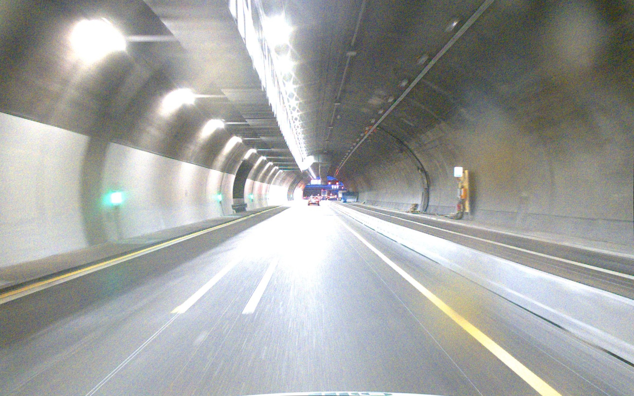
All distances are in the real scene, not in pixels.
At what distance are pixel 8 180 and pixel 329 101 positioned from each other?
29207mm

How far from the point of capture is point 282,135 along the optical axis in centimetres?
3385

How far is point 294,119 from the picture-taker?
4378cm

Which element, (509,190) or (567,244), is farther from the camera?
(509,190)

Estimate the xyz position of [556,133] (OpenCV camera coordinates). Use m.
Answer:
(9.44, -2.35, 21.46)

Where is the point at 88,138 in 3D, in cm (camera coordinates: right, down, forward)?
(-649, -149, 1486)

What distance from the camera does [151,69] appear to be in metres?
16.1

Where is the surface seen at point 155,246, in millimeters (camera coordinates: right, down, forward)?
(-5004, 1474, 16030)

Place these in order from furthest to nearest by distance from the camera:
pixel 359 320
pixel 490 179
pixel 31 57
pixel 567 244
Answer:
pixel 490 179, pixel 567 244, pixel 31 57, pixel 359 320

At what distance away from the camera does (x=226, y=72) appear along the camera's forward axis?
1664 cm

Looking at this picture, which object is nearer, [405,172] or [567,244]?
[567,244]

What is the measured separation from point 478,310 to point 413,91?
2442cm

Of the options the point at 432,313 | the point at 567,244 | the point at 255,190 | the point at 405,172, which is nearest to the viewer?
the point at 432,313

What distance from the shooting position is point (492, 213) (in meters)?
30.2

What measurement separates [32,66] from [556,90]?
1681 centimetres

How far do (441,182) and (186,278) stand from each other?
34888 mm

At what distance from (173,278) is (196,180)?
66.7 feet

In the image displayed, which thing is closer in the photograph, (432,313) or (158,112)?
(432,313)

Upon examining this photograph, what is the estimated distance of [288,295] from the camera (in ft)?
26.9

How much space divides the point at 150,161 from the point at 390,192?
5208 cm

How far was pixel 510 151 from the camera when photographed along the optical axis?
87.9 ft

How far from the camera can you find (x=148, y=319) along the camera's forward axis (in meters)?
6.53

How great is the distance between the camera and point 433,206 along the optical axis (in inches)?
1774
